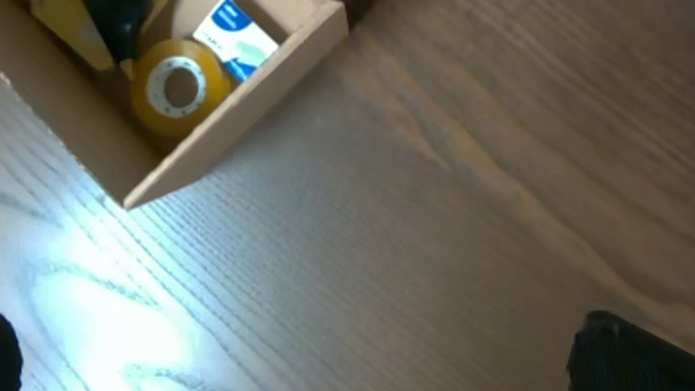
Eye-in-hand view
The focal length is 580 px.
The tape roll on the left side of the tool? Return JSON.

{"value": true}

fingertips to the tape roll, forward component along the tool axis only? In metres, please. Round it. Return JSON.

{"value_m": 0.25}

